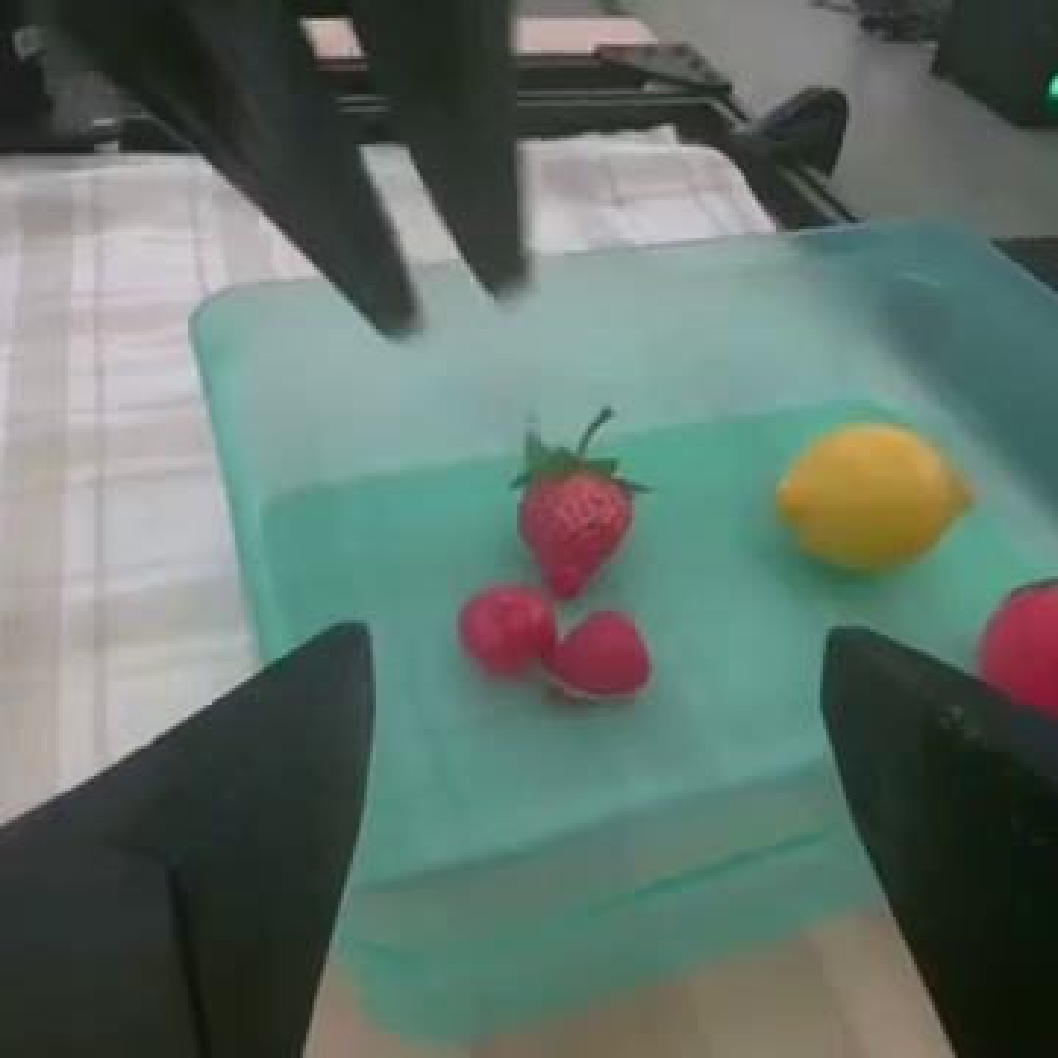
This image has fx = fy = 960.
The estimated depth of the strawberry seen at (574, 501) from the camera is 27cm.
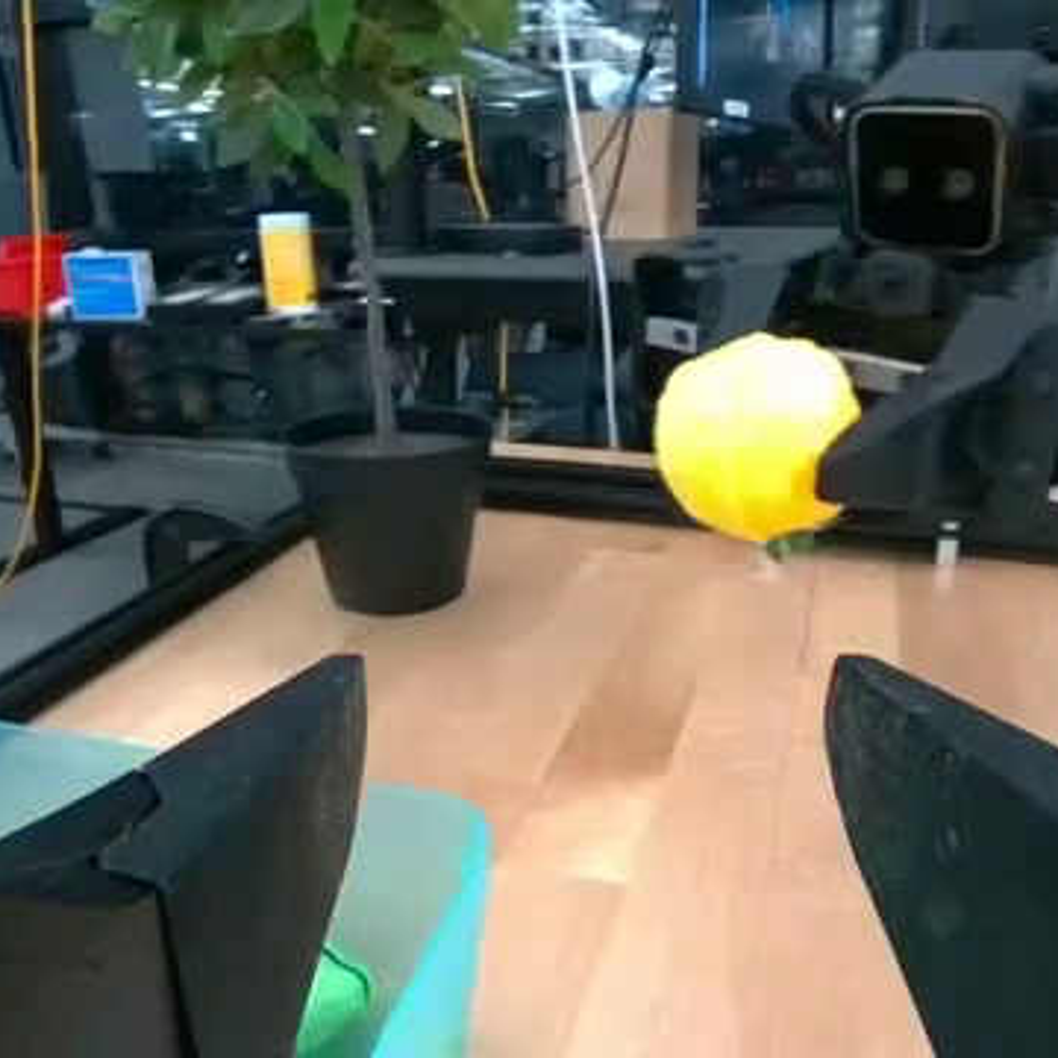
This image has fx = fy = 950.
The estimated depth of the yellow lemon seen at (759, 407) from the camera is 22cm.
